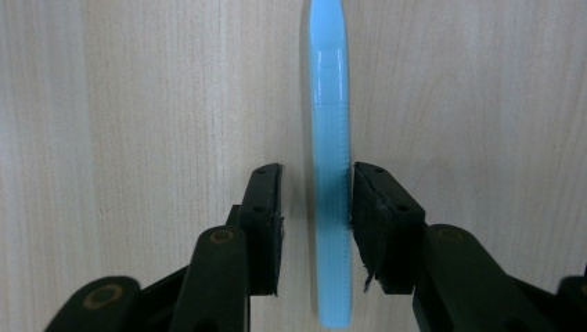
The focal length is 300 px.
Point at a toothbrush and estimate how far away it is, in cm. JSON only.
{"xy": [327, 38], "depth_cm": 9.9}
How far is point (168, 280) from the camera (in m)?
0.06
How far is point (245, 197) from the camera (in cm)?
7.8
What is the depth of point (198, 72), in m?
0.10
